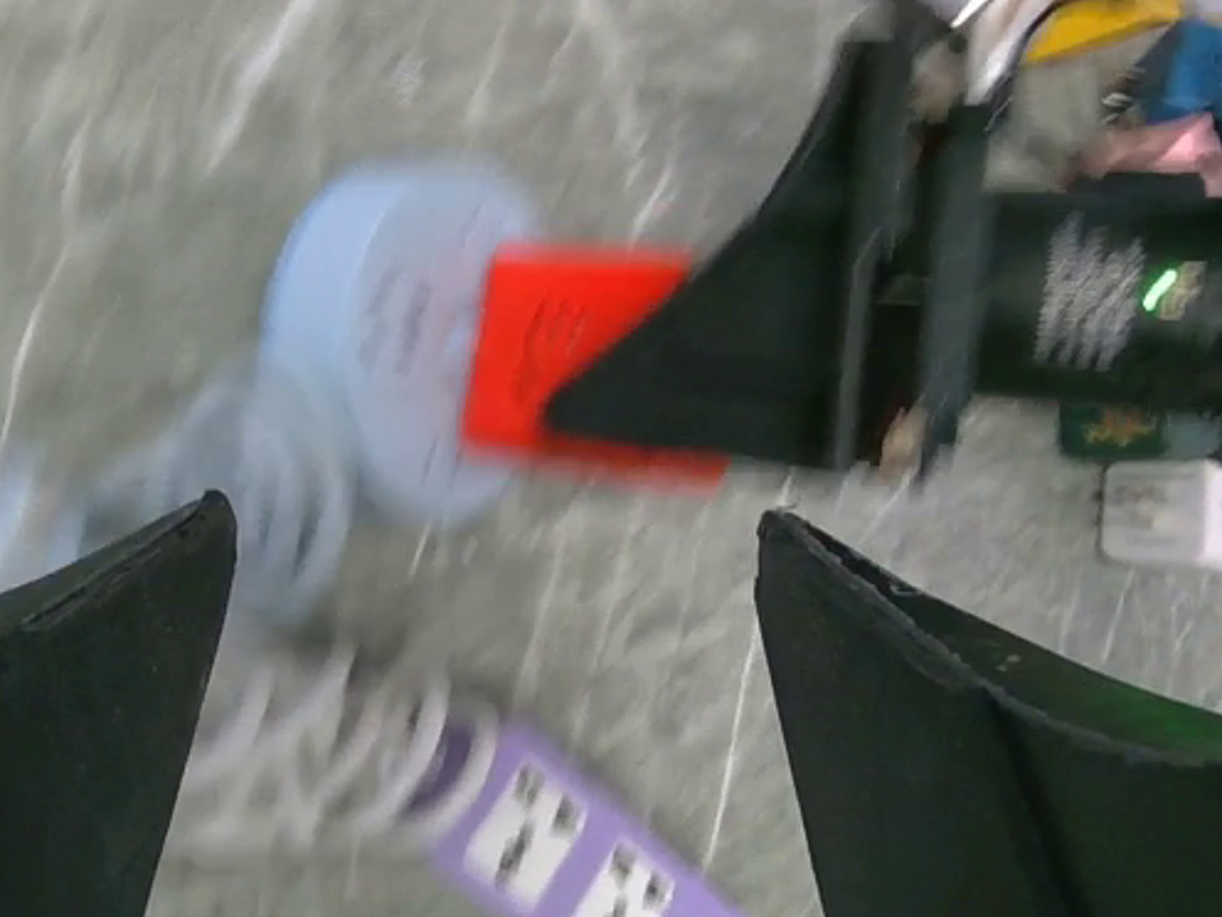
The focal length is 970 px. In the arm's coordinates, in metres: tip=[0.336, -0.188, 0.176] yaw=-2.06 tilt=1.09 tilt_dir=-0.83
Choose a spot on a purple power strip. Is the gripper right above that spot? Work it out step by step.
Purple power strip: at (543, 851)
Spot straight below the gripper: (212, 518)
Error right in the image ≈ 0.112 m
Error up in the image ≈ -0.111 m
Image right, in the arm's axes = (cos(yaw), sin(yaw)) = (cos(-2.06), sin(-2.06)) = (-0.470, -0.883)
Image up, in the arm's axes = (-sin(yaw), cos(yaw)) = (0.883, -0.470)
Move = error right × image right + error up × image up = 0.112 × (-0.470, -0.883) + (-0.111) × (0.883, -0.470) = (-0.151, -0.047) m
Target = tip + move = (0.336, -0.188) + (-0.151, -0.047) = (0.185, -0.235) m
Length of the move = √((-0.151)² + (-0.047)²) = 0.158 m
Lined up (within 0.02 m)? 0.158 ≥ 0.02, so no
